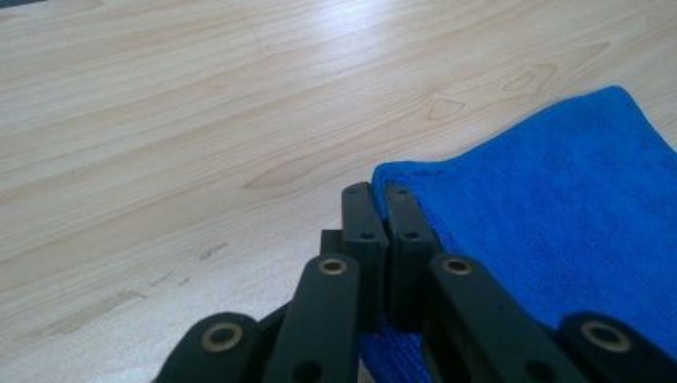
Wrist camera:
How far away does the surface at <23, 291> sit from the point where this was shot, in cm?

It's 14.9 centimeters away.

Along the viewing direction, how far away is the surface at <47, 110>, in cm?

About 19.0 centimeters.

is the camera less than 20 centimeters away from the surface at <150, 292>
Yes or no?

yes

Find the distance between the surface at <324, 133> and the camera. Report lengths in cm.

Somewhere near 21.0 centimeters.

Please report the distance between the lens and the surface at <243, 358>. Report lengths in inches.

Around 2.1 inches.

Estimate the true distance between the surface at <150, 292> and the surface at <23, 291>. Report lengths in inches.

My estimate is 2.1 inches.

